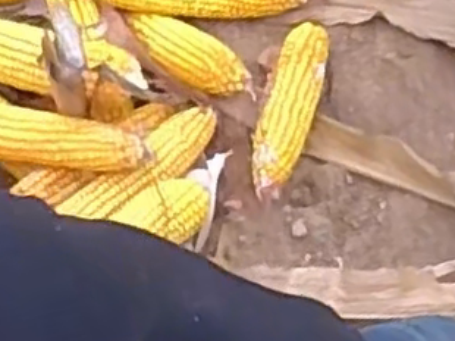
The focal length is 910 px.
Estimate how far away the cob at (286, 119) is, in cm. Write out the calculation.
Opposite edges: (314, 22), (261, 198)
Real span ≈ 15.5 cm
Apparent span = √((314 − 261)² + (198 − 22)²) = 184 px
Distance = focal length × real span / apparent span = 910 × 15.5 / 184 = 76.7 cm
